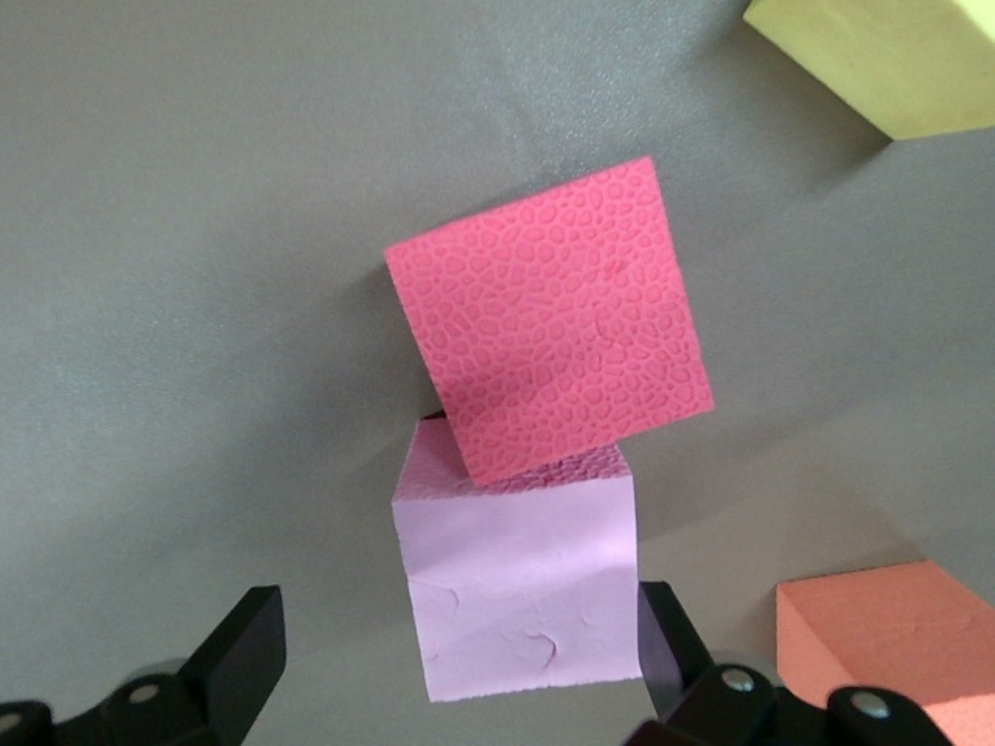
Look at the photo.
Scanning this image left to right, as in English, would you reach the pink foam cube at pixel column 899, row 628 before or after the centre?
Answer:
After.
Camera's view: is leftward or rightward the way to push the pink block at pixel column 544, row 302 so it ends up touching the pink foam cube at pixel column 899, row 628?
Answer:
Rightward.
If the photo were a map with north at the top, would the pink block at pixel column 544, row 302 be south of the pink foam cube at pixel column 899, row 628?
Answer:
No.
